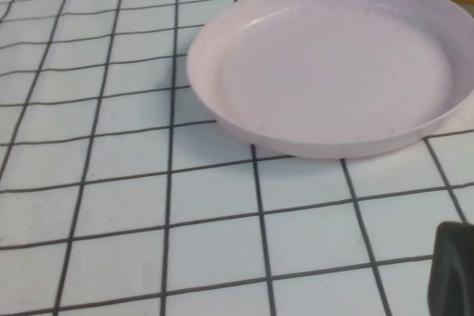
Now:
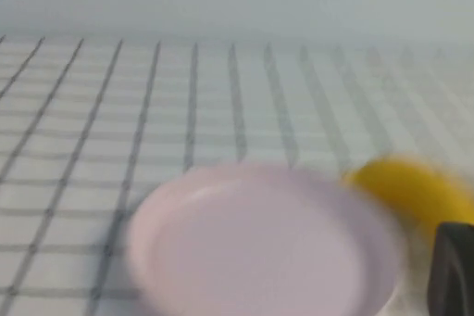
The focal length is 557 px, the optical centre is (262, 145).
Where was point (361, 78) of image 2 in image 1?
out of view
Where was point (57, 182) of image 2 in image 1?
[108, 35]
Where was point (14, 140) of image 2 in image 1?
[55, 4]
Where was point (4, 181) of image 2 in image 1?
[54, 43]
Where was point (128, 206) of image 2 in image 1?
[181, 44]
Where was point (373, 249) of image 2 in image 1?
[451, 43]
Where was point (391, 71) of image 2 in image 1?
out of view
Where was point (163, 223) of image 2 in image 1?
[223, 55]
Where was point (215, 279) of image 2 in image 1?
[286, 96]
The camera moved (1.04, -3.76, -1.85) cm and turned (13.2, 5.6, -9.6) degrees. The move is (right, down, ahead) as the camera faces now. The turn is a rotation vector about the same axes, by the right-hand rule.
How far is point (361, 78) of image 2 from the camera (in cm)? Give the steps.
Same point in image 1: out of view, so can't triangulate
Depth by eye ≈ 70.0 cm
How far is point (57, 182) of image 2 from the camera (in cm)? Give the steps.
Same point in image 1: (108, 35)
Lens distortion: small
Without the rotation = (108, 35) rotated by (-13.2, -5.6, 9.6) degrees = (62, 134)
Disparity in y = 134 - 182 = -48 px
Pixels from centre = 134 - 145 = -11 px
Depth = (focal length × move down - pixels from centre × move ahead) / disparity = (557 × (-3.76) - (-11) × (-1.85)) / (-48) = (-2094.32 - 20.35) / (-48) = -2114.67 / (-48) = 44.1 cm
